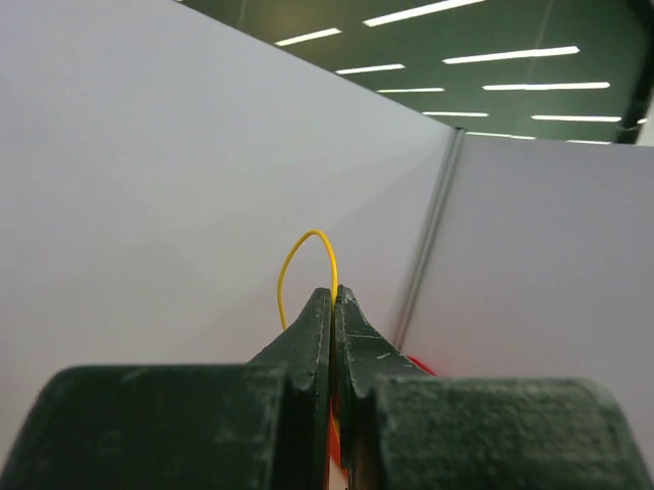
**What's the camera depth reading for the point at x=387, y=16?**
It's about 269.3 cm away.

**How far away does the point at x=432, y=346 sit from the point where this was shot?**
The point at x=432, y=346 sits about 116.2 cm away.

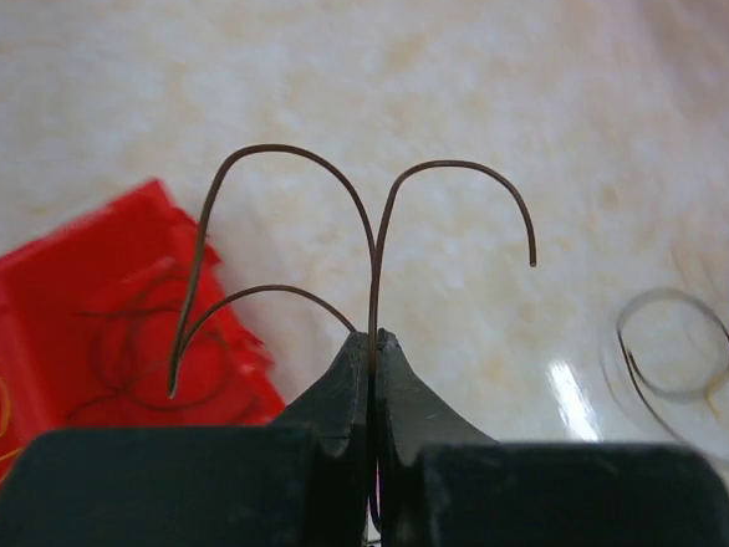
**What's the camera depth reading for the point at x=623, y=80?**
It's about 39.3 cm away.

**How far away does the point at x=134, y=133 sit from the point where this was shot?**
The point at x=134, y=133 sits about 41.0 cm away.

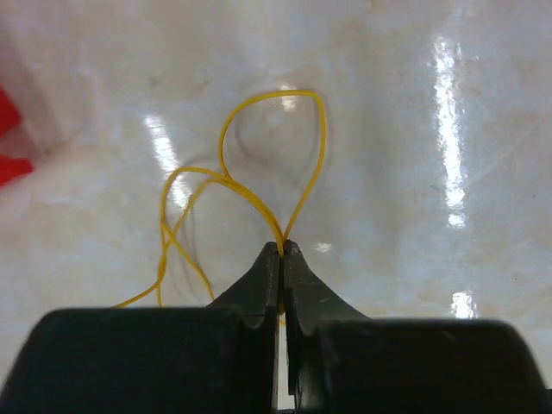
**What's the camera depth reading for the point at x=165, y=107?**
It's about 14.8 cm away.

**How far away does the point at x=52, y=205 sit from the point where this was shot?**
The point at x=52, y=205 sits about 17.1 cm away.

